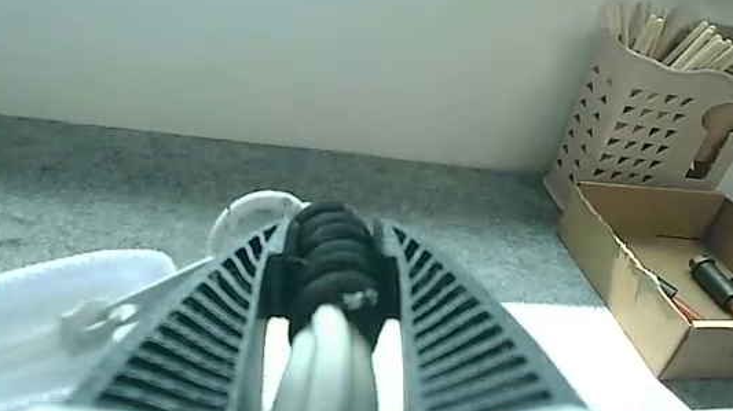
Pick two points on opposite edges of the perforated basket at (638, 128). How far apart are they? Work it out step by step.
Real size ≈ 13.5 cm
Edges: (575, 107), (726, 167)
Size in the image = √((726 - 575)² + (167 - 107)²) = 162 px
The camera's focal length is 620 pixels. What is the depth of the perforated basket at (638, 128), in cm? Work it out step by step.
Distance from the camera = focal length × real size / size in the image = 620 × 13.5 / 162 = 51.7 cm
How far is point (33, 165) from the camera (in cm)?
44.2
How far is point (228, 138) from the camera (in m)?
0.532
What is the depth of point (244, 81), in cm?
51.0
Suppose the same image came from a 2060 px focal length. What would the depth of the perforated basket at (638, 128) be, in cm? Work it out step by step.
Distance from the camera = focal length × real size / size in the image = 2060 × 13.5 / 162 = 171.7 cm
